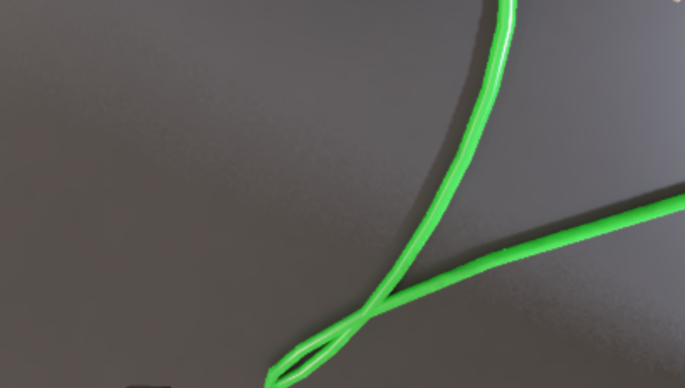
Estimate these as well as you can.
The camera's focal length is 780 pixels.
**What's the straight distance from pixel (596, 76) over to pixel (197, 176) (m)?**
0.099

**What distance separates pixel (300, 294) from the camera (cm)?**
22.1

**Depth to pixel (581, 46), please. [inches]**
6.5

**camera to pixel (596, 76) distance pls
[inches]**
6.7

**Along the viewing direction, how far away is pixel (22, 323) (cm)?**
23.7

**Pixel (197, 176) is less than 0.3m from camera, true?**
Yes.

